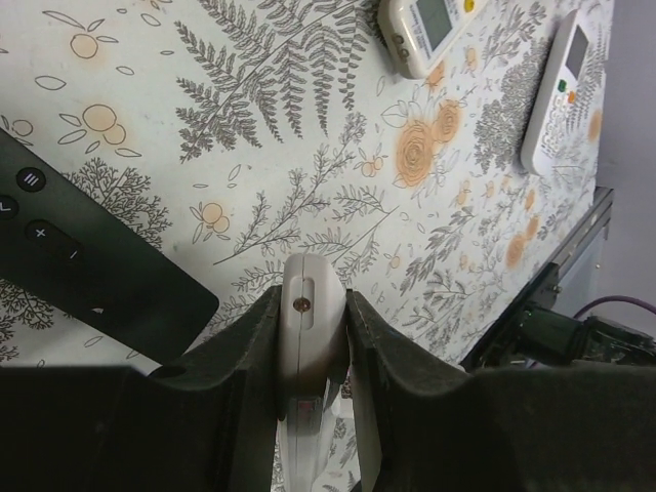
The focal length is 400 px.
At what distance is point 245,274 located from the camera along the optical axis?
208 millimetres

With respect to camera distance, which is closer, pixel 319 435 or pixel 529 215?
pixel 319 435

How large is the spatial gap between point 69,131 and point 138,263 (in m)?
0.054

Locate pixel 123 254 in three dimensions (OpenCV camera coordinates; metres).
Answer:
(-0.076, 0.002, 0.154)

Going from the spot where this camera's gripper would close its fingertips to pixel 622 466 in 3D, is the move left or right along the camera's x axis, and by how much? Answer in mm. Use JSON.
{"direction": "right", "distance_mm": 24}

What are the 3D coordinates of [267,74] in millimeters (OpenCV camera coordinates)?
(-25, -83, 188)

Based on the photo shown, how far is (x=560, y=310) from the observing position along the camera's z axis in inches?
23.29

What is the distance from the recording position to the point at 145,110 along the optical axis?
0.517 ft

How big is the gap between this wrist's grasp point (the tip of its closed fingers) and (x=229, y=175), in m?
0.078

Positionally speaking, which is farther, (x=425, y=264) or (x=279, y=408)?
(x=425, y=264)

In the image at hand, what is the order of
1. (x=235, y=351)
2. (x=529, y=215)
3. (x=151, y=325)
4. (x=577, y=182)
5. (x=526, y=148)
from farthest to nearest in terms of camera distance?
1. (x=577, y=182)
2. (x=529, y=215)
3. (x=526, y=148)
4. (x=151, y=325)
5. (x=235, y=351)

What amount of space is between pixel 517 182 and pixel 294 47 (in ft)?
0.941

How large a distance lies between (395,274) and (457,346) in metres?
0.150

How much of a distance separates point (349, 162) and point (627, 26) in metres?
0.478

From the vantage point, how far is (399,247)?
0.291 meters

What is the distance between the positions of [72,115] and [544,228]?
483 mm

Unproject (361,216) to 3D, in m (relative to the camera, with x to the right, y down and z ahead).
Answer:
(0.026, -0.021, 0.255)

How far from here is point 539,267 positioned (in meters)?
0.493

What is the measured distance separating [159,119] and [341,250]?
130 mm

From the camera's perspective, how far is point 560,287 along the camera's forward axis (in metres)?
0.531

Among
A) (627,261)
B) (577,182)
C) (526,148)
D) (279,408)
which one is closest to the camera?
(279,408)

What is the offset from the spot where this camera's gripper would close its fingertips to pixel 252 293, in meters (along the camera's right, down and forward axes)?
(-0.035, 0.005, 0.065)

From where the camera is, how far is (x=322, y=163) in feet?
0.734

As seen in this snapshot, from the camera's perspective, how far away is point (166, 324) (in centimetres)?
17.3

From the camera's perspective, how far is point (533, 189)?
1.383ft

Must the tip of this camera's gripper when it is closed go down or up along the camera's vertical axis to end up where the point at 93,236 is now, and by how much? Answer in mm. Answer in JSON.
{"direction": "up", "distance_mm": 23}

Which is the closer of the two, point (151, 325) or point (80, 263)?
point (80, 263)
